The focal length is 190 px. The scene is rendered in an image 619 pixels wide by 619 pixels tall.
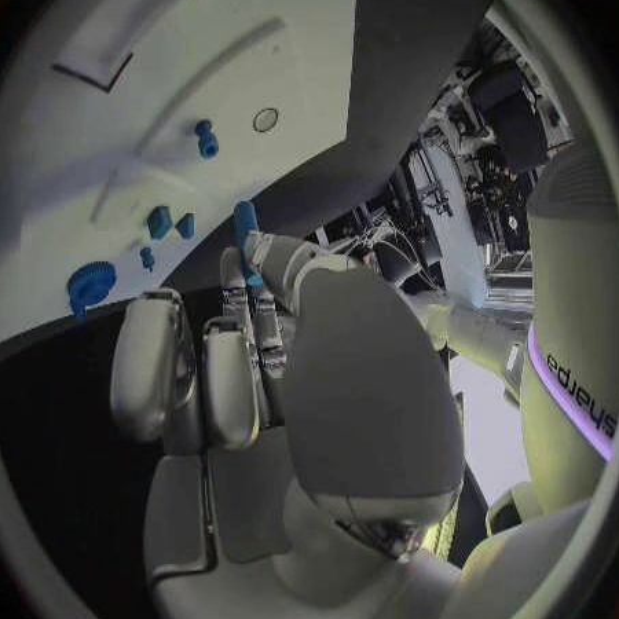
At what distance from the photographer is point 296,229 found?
48.8 cm

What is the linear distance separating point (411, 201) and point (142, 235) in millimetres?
664

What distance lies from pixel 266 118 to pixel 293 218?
0.936 ft

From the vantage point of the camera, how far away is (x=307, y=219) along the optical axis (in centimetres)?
46.5

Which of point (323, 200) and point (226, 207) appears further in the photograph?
point (323, 200)

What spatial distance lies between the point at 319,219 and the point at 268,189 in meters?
0.31

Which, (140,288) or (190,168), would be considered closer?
(190,168)

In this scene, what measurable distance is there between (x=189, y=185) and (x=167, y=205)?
27 millimetres

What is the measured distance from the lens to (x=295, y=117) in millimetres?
135

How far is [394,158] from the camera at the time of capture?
13.05 inches

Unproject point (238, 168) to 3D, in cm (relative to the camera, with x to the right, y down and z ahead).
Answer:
(-7.0, -11.4, 15.8)

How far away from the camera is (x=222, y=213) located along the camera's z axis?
22.0 centimetres

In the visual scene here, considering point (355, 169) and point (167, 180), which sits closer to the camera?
point (167, 180)

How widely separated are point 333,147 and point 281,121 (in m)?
0.11

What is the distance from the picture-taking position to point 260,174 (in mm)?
190

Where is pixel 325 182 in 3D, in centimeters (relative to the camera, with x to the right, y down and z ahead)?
(3.0, -18.6, 30.9)

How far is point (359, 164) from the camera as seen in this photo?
0.980 ft

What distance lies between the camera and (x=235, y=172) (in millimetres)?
162

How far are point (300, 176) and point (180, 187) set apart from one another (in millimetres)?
172

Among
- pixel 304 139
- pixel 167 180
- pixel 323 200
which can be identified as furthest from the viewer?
pixel 323 200

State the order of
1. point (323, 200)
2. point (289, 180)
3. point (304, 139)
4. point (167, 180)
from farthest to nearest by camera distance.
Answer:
point (323, 200), point (289, 180), point (304, 139), point (167, 180)

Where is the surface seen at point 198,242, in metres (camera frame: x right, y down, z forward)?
(-0.170, -0.084, 0.248)

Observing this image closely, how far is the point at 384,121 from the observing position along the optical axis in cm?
19.5
